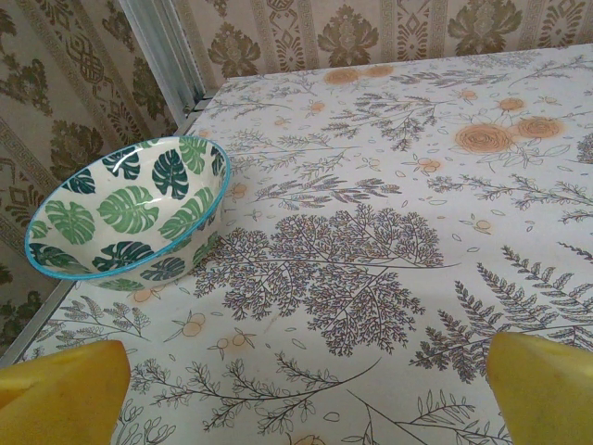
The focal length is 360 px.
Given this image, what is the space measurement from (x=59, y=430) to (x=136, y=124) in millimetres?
403

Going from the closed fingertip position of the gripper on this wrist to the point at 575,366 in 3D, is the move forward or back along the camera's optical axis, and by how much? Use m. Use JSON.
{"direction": "back", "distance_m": 0.022}

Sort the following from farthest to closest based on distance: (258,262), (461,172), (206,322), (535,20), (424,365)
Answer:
(535,20)
(461,172)
(258,262)
(206,322)
(424,365)

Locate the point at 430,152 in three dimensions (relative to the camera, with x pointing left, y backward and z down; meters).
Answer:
(-0.100, -0.275, -0.054)

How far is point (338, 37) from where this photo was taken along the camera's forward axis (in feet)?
1.337

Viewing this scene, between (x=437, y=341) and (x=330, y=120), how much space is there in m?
0.224

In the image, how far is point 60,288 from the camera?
28.3 centimetres

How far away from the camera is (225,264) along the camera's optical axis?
233mm

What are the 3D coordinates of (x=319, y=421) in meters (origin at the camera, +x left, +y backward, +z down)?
(-0.009, -0.158, 0.087)

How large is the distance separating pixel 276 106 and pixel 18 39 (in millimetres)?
221

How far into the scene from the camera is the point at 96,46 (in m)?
0.358

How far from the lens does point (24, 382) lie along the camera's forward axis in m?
0.072

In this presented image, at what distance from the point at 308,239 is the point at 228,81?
0.972 ft

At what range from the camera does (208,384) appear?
0.179 metres

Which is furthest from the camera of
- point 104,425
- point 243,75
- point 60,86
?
point 243,75

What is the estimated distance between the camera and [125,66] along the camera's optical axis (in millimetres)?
395

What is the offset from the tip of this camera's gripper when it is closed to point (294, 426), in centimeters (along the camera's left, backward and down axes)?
(0.4, -6.5, 5.6)

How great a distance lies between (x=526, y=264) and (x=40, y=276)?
364 mm

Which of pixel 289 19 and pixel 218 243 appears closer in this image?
pixel 218 243

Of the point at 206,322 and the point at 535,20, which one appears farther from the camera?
the point at 535,20

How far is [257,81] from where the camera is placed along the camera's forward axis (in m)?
0.429

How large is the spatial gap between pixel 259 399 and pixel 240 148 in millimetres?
222

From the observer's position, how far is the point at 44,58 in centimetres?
30.6

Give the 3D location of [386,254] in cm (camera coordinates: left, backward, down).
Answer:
(-5.2, -21.5, 1.9)

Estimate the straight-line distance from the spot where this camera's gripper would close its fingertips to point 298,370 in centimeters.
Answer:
9.0

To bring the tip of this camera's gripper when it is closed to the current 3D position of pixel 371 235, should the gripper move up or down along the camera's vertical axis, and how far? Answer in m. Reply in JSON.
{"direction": "up", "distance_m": 0.027}

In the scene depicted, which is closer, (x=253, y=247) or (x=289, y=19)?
(x=253, y=247)
